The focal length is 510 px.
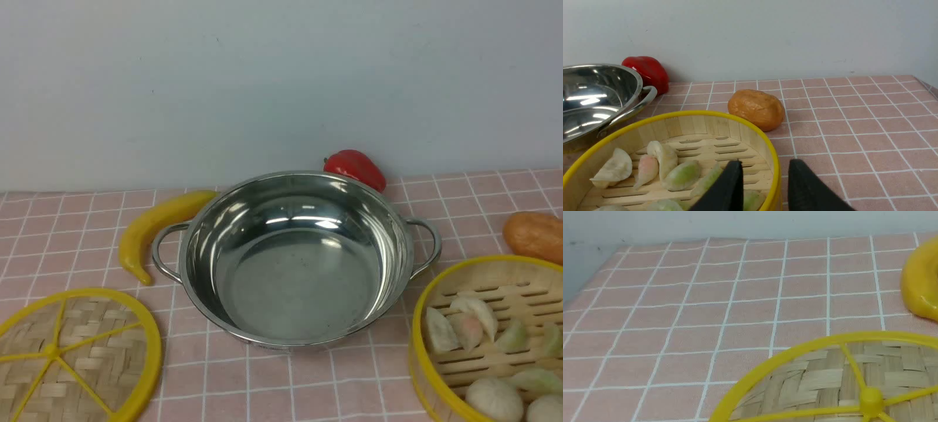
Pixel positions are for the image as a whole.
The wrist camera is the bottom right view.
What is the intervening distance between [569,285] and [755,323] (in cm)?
33.5

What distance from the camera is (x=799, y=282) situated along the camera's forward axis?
19.61 inches

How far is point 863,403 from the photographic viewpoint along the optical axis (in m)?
0.289

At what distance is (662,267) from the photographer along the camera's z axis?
0.565m

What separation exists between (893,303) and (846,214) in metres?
0.157

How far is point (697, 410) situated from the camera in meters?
0.371

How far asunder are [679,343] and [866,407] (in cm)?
20.5

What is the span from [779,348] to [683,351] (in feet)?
0.270

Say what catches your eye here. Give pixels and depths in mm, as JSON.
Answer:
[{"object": "lid", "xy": [917, 421], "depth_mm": 287}]

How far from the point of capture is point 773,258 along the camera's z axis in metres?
0.547

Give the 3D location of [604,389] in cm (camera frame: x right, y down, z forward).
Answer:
(-11.3, 5.7, 40.7)

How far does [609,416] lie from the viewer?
1.253ft

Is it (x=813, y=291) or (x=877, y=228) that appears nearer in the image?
(x=813, y=291)

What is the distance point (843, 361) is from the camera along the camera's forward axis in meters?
0.351

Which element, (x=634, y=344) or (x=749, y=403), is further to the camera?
(x=634, y=344)

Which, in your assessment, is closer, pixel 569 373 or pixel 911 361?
pixel 911 361

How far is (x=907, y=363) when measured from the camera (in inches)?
13.37

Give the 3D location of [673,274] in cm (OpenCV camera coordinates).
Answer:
(-8.0, -4.4, 54.9)
